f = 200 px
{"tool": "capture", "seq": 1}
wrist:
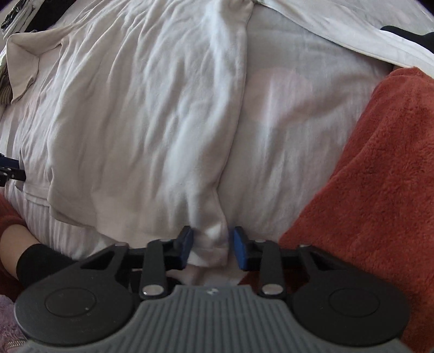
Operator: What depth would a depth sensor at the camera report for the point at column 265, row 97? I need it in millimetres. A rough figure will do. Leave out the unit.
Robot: 176
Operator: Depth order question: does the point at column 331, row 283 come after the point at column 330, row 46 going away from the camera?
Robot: nope
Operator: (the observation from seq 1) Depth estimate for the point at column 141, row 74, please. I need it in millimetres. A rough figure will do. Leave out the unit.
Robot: 206
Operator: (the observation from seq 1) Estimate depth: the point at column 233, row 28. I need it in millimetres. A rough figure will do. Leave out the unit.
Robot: 201
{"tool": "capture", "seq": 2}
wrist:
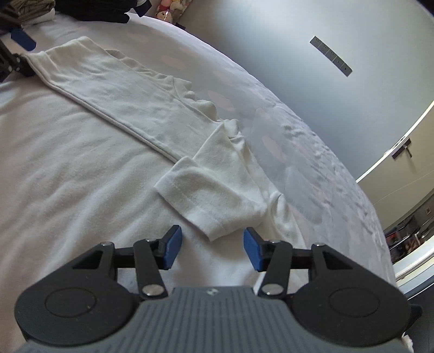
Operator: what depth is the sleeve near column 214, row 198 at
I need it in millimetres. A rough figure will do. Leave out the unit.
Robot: 188
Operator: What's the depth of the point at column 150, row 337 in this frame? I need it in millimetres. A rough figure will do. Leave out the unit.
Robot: 37
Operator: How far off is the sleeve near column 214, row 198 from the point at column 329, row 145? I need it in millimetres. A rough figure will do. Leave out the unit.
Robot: 1828
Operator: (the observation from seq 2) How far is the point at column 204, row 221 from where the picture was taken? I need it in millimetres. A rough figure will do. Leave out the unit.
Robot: 172
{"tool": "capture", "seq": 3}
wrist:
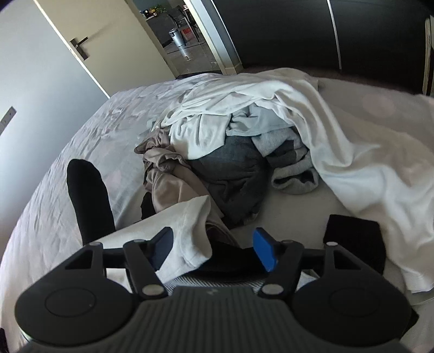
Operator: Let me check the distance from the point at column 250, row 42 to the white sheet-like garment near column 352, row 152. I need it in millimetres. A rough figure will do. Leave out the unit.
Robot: 1540
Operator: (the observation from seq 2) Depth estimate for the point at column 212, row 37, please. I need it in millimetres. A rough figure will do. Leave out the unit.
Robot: 1617
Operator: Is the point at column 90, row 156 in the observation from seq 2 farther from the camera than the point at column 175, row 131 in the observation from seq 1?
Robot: nope
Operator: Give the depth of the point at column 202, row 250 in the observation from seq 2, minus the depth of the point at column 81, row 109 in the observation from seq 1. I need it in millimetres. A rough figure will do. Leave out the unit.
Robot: -44
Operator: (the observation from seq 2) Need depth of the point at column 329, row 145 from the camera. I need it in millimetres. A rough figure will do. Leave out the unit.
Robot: 1631
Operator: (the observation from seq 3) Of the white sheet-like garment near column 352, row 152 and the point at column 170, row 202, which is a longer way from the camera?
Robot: point at column 170, row 202
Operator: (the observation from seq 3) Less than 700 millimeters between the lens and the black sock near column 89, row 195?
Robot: yep
